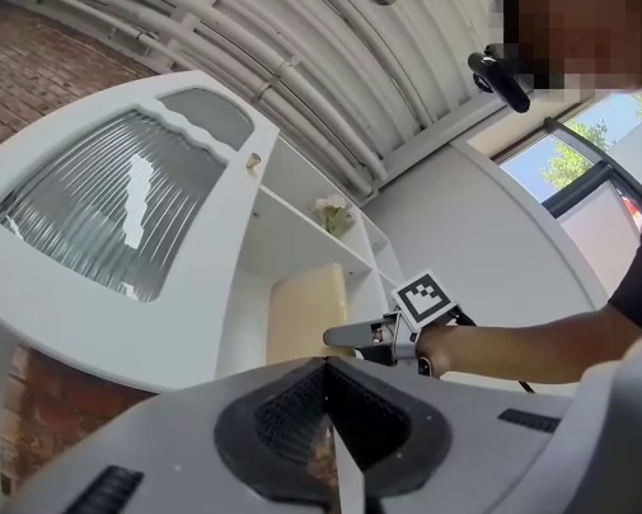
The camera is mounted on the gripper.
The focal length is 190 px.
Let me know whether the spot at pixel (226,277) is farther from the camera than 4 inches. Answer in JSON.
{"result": true}
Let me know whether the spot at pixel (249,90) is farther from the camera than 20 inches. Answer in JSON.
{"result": true}
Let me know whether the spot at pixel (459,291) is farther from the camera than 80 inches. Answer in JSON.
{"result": false}
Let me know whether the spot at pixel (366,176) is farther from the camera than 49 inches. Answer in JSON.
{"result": true}
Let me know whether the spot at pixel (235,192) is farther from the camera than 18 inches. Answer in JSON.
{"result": false}
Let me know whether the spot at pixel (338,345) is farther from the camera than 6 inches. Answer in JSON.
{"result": true}
